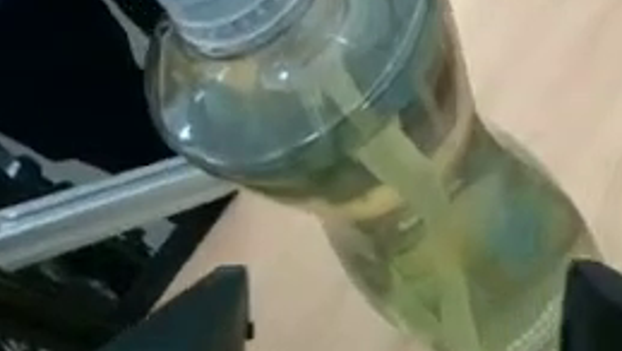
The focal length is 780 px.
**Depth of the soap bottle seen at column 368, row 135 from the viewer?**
approx. 14.1 cm

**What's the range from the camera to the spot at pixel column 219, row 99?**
approx. 13.8 cm

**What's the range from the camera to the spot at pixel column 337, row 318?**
approx. 33.9 cm

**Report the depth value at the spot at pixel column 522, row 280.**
approx. 21.2 cm

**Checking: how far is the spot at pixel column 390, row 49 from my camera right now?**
approx. 13.6 cm

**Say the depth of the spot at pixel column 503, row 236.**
approx. 20.0 cm

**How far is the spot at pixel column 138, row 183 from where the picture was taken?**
approx. 36.7 cm

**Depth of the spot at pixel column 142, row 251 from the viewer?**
approx. 39.8 cm

